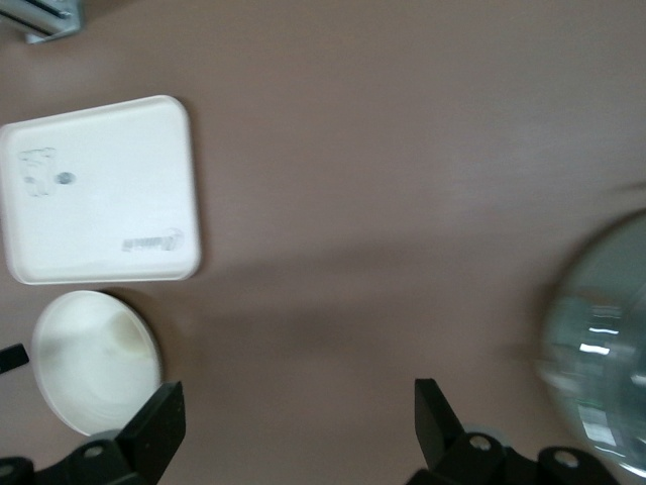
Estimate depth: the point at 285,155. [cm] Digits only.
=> 43.0
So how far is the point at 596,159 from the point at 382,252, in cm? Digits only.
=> 21.2
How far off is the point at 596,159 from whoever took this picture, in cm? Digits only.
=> 34.7
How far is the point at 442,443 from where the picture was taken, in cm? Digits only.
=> 11.2
